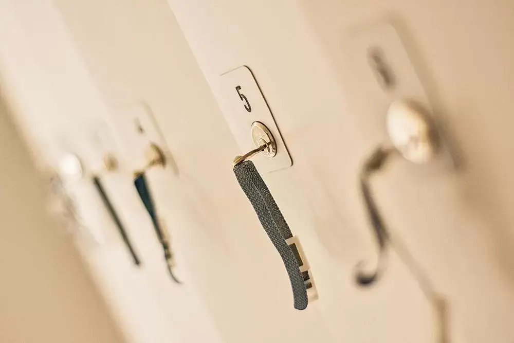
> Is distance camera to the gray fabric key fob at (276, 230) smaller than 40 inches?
Yes
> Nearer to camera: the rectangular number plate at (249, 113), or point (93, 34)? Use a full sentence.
Of the rectangular number plate at (249, 113) and point (93, 34), the one in front from the camera's view is the rectangular number plate at (249, 113).
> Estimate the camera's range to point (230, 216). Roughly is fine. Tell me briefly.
The camera's distance to point (230, 216) comes out to 21 inches.
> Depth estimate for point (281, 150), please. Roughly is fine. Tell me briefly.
Looking through the camera, point (281, 150) is about 17 inches away.
